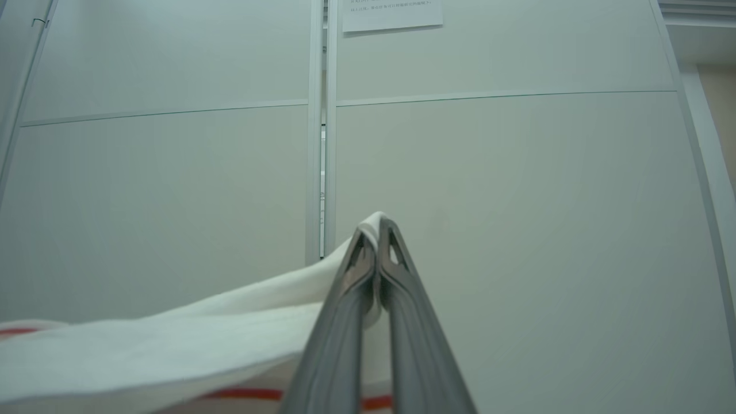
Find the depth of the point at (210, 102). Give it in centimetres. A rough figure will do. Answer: 83 cm.
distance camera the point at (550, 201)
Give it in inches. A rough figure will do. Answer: 27 in.
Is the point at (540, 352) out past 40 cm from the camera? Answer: Yes.
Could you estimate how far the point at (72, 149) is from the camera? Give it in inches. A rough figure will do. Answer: 33 in.
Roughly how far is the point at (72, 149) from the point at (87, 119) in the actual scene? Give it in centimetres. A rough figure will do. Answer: 10 cm.
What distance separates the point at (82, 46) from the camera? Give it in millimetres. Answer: 921 mm.
